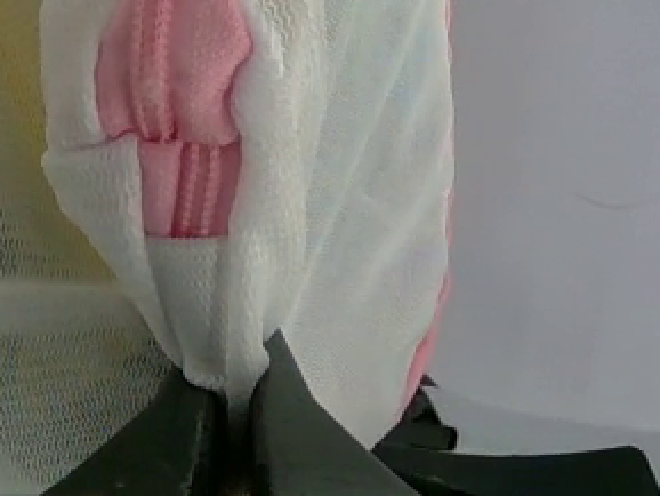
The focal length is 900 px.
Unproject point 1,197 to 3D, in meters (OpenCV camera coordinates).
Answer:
(-0.050, -0.008, 0.131)

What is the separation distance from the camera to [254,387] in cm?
11.6

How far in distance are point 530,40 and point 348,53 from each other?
63.3cm

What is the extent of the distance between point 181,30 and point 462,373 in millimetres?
723

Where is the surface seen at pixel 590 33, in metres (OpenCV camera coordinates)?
(0.214, -0.178, 0.761)

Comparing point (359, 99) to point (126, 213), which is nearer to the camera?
point (126, 213)

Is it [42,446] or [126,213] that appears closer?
[126,213]

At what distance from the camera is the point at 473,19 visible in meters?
0.78

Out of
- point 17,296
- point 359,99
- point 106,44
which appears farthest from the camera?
point 359,99

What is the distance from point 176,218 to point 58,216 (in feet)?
0.11

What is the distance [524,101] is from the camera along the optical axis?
0.78 m

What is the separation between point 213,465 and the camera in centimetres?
9.0

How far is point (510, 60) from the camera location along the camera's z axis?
77.4 centimetres

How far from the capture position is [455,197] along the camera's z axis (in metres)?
0.79

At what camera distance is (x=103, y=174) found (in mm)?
101

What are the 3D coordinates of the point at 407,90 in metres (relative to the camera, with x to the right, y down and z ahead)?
(0.017, -0.034, 0.198)

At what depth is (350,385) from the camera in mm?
197

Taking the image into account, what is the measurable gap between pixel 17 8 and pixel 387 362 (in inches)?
4.66

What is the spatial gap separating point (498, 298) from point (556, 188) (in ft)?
0.34

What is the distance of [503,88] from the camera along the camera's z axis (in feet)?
2.55

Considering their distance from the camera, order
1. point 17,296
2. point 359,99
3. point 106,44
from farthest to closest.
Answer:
point 359,99
point 17,296
point 106,44

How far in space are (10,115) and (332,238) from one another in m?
0.07
